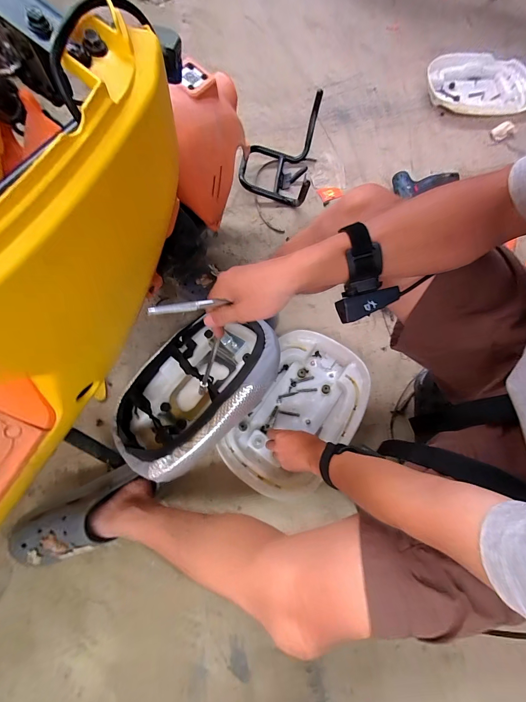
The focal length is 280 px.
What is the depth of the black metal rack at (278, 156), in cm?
81.8
